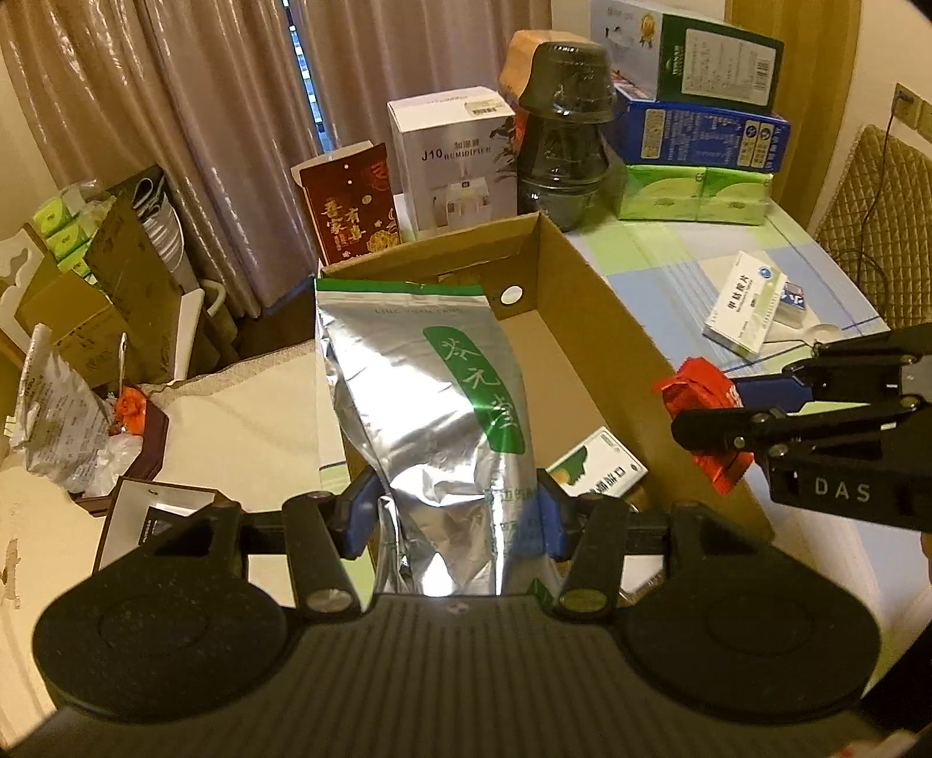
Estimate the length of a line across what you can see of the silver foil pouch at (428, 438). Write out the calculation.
True size ≈ 5.4 cm
Opposite edges: (359, 451), (528, 420)
Size in the image = √((528 - 359)² + (451 - 420)²) = 172 px
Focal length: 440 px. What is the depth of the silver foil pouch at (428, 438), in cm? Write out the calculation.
Depth = focal length × true size / size in the image = 440 × 5.4 / 172 = 13.8 cm
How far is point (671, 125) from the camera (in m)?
0.454
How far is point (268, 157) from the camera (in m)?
1.269
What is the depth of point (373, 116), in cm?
127.9
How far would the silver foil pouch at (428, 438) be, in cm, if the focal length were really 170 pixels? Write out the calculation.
Depth = focal length × true size / size in the image = 170 × 5.4 / 172 = 5.3 cm
